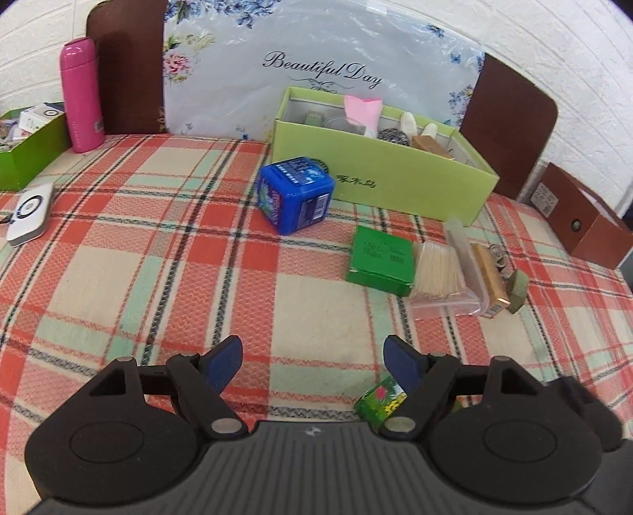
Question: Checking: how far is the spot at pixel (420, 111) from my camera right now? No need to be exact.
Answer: 40 cm

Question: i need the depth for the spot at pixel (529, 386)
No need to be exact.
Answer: 7 cm

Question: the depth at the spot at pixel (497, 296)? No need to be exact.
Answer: 25 cm

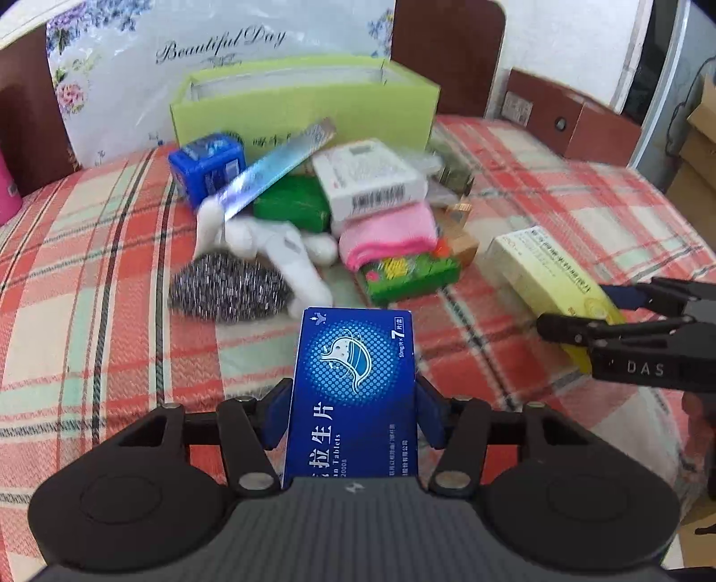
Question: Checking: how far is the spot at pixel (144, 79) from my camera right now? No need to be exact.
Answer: 30 cm

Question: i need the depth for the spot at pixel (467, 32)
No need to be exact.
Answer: 38 cm

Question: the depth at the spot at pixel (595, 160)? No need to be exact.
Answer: 47 cm

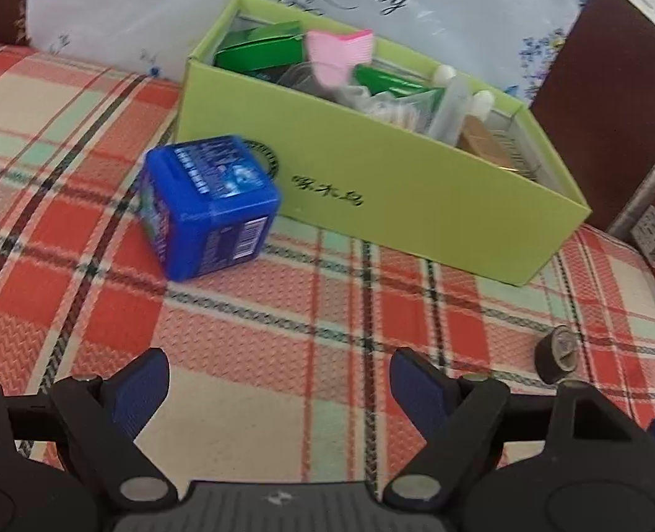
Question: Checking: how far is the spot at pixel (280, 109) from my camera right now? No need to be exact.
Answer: 24 cm

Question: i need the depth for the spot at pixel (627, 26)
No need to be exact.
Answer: 33 cm

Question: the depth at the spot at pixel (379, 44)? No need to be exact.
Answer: 36 cm

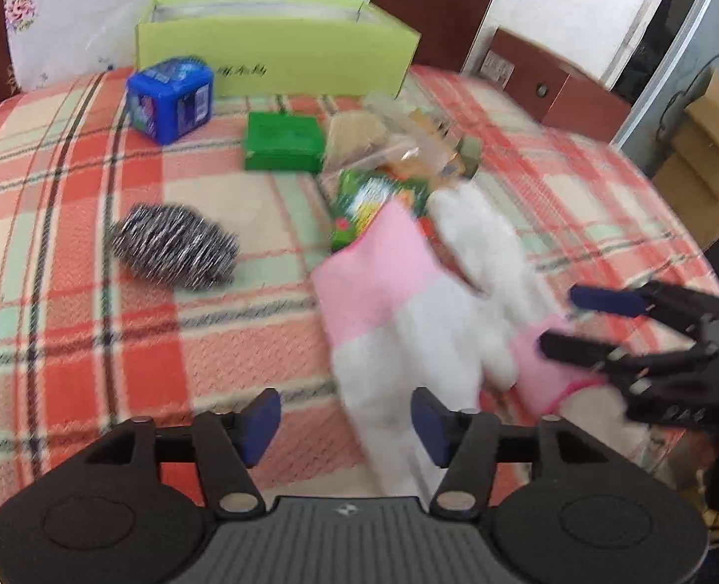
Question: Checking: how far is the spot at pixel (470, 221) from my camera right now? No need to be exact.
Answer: 25 cm

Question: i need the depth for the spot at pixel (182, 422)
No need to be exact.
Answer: 15 cm

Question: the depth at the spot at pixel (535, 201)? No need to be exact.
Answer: 36 cm

